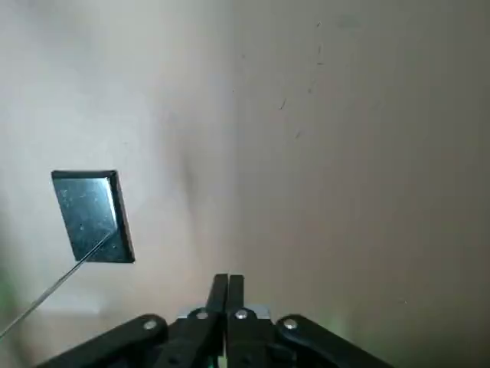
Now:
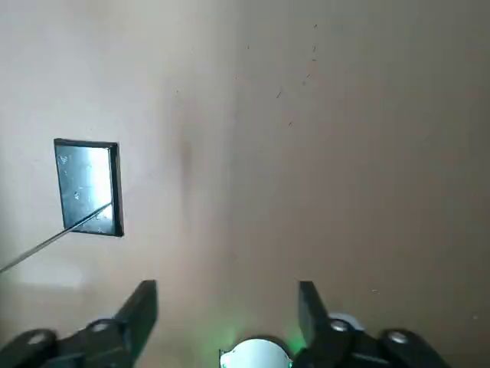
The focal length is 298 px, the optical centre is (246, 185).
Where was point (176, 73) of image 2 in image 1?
[167, 92]
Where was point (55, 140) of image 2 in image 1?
[53, 173]
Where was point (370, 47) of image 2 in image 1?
[382, 41]
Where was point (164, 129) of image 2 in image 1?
[162, 153]
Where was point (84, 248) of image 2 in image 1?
[98, 274]
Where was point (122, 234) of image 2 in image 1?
[133, 260]
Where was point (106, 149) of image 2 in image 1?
[105, 179]
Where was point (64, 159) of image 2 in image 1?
[64, 192]
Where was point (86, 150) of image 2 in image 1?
[85, 181]
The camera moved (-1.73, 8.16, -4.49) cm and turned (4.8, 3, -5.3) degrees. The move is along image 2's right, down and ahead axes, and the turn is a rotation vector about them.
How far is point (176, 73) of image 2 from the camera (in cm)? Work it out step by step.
Match in image 1: (167, 92)
Lens distortion: small
With the camera's turn undone = (167, 92) rotated by (-4.8, -3, 5.3) degrees = (160, 110)
Disparity in y = 110 − 73 = 37 px
Pixels from centre = 110 − 185 = -75 px
Depth = (focal length × move down − pixels from centre × move ahead) ÷ disparity = (298 × 8.16 − (-75) × (-4.49)) ÷ 37 = (2431.68 − 336.75) ÷ 37 = 2094.93 ÷ 37 = 56.6 cm
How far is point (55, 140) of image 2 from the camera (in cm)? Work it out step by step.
Match in image 1: (53, 173)
Lens distortion: small
With the camera's turn undone = (53, 173) rotated by (-4.8, -3, 5.3) degrees = (31, 179)
Disparity in y = 179 − 140 = 39 px
Pixels from centre = 179 − 185 = -6 px
Depth = (focal length × move down − pixels from centre × move ahead) ÷ disparity = (298 × 8.16 − (-6) × (-4.49)) ÷ 39 = (2431.68 − 26.94) ÷ 39 = 2404.74 ÷ 39 = 61.7 cm
